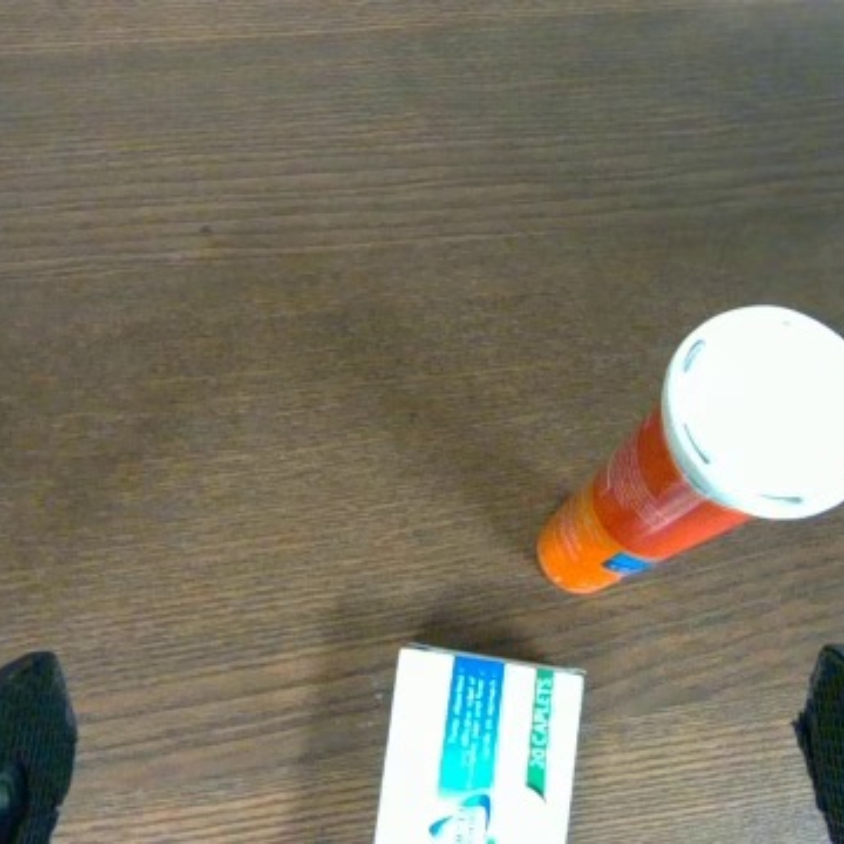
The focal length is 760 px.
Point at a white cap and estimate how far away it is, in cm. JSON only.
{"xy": [774, 418], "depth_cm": 11.7}
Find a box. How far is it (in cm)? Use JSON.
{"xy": [481, 746], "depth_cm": 19.9}
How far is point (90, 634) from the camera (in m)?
0.230
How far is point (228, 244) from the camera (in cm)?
27.7
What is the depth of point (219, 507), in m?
0.244
